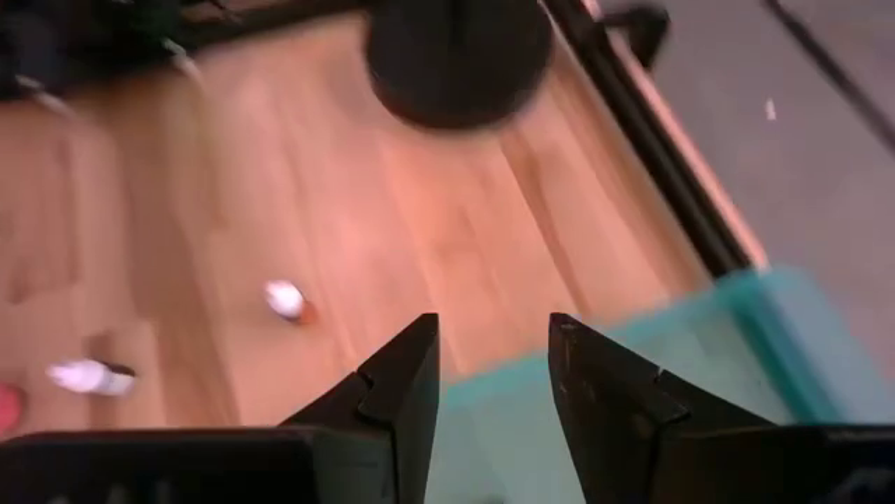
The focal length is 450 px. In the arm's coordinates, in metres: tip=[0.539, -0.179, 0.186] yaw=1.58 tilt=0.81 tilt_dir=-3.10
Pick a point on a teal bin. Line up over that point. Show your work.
Teal bin: pixel (753, 340)
Where the gripper would land: (483, 416)
Offset right in the image ≈ 0.174 m
Offset up in the image ≈ 0.044 m
Image right, in the arm's axes = (cos(yaw), sin(yaw)) = (cos(1.58), sin(1.58)) = (-0.009, 1.000)
Image up, in the arm's axes = (-sin(yaw), cos(yaw)) = (-1.000, -0.009)
Move = offset right · image right + offset up · image up = 0.174 · (-0.009, 1.000) + 0.044 · (-1.000, -0.009) = (-0.046, 0.174) m
New position = tip + move = (0.539, -0.179) + (-0.046, 0.174) = (0.493, -0.005) m
Distance to move = √((-0.046)² + 0.174²) = 0.180 m
Lined up already (within 0.02 m)? 0.180 ≥ 0.02, so no
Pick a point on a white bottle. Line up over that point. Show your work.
White bottle: pixel (88, 377)
Where the gripper would land: (483, 416)
Offset right in the image ≈ -0.221 m
Offset up in the image ≈ 0.016 m
Image right, in the arm's axes = (cos(yaw), sin(yaw)) = (cos(1.58), sin(1.58)) = (-0.009, 1.000)
Image up, in the arm's axes = (-sin(yaw), cos(yaw)) = (-1.000, -0.009)
Move = offset right · image right + offset up · image up = -0.221 · (-0.009, 1.000) + 0.016 · (-1.000, -0.009) = (-0.014, -0.221) m
New position = tip + move = (0.539, -0.179) + (-0.014, -0.221) = (0.525, -0.400) m
Distance to move = √((-0.014)² + (-0.221)²) = 0.221 m
Lined up already (within 0.02 m)? 0.221 ≥ 0.02, so no
